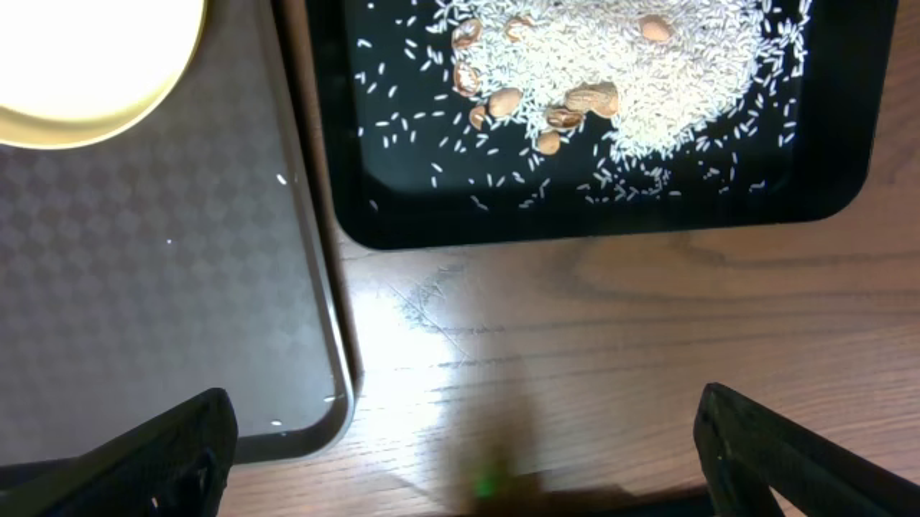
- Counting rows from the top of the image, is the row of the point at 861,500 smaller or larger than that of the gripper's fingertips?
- Larger.
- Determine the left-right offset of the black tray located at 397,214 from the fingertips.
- 3.6 cm to the left.
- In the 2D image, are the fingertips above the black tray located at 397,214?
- No.
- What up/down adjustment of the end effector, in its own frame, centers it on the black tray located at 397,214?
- 2.1 cm down.
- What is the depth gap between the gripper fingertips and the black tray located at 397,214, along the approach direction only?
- ~18.9 cm.
